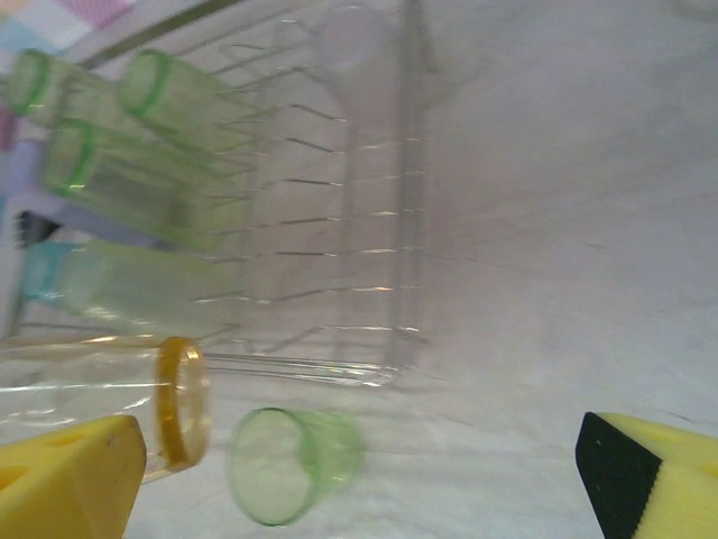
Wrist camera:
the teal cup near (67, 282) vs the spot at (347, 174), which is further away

The spot at (347, 174) is further away.

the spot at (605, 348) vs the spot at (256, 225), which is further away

The spot at (256, 225) is further away.

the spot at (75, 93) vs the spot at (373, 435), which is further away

The spot at (75, 93) is further away.

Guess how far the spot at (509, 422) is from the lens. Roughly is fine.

The spot at (509, 422) sits about 296 mm away.

